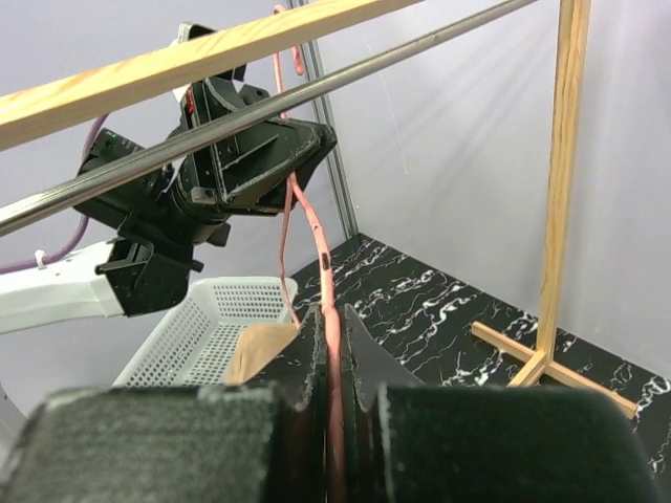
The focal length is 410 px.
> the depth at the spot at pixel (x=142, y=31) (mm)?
about 679 mm
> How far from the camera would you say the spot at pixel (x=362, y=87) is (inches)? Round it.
about 32 in
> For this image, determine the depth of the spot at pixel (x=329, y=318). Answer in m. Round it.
about 0.12 m
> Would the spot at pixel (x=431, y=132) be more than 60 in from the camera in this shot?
no
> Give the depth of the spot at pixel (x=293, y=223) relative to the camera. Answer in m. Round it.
about 1.02 m
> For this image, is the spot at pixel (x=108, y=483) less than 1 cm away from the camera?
no
